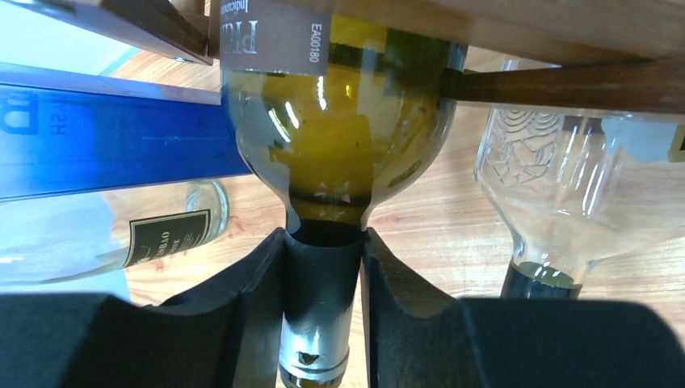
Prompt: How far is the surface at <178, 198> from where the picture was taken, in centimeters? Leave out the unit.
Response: 33.2

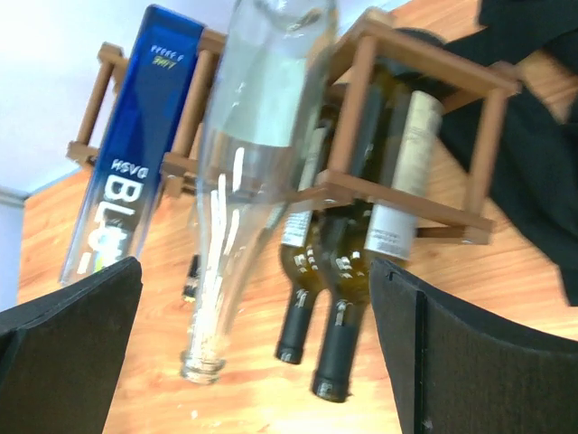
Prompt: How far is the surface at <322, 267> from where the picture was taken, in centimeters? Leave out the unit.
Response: 31.7

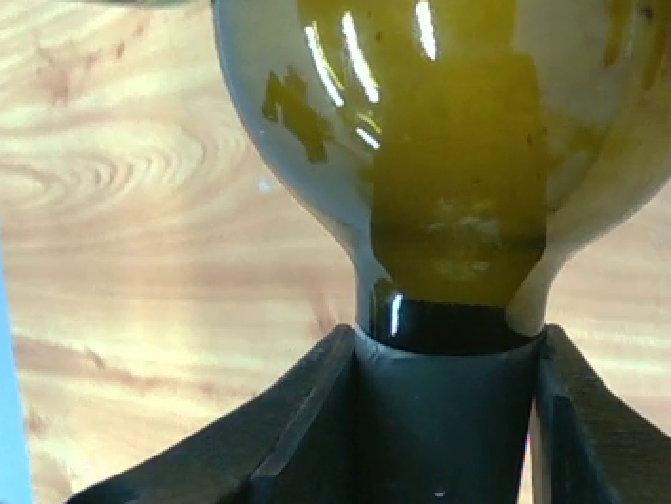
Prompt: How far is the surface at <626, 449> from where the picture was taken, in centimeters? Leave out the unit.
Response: 8.5

